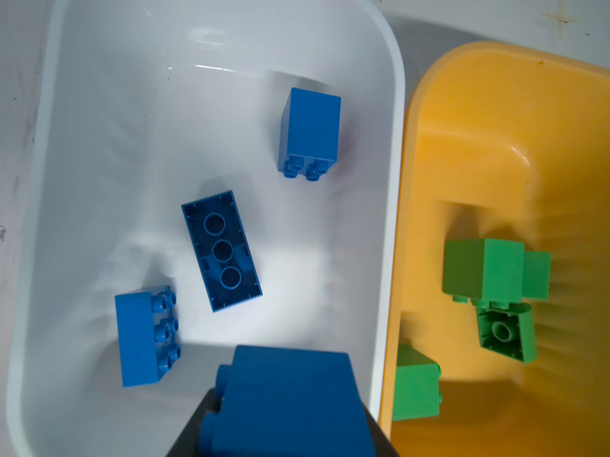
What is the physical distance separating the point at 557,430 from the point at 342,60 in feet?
0.883

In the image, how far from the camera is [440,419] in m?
0.199

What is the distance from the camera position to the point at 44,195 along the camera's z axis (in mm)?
99

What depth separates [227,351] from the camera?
6.61 inches

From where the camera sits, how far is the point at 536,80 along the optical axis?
16.4 centimetres

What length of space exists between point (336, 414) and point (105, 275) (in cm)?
15.2

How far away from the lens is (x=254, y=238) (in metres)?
0.177

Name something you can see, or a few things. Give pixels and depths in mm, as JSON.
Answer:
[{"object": "white tub", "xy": [395, 118], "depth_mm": 135}, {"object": "blue brick", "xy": [286, 399], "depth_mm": 67}]

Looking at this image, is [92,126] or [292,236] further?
[292,236]

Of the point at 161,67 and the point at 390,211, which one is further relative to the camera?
the point at 161,67

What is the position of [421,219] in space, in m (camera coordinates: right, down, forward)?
(0.086, -0.006, 0.205)

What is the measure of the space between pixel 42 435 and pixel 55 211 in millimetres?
91

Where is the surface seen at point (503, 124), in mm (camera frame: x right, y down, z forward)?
(138, -67, 200)

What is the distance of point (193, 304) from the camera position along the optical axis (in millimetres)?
165

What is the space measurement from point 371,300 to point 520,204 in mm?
172

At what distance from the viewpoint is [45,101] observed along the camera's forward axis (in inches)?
3.97

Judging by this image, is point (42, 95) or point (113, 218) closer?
point (42, 95)

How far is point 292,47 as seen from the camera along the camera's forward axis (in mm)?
164
